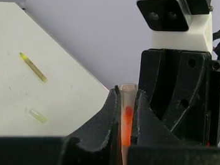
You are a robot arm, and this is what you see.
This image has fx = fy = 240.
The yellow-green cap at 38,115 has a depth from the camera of 56.8 centimeters.
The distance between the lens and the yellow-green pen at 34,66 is 67.3 centimeters.
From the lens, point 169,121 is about 18.3 centimeters away.
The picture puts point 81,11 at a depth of 84.2 centimeters.
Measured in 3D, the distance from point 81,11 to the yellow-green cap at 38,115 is 42.5 centimeters.
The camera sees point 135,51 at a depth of 81.0 centimeters.
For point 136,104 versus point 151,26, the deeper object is point 151,26.
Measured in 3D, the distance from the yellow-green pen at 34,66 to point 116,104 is 59.2 centimeters.
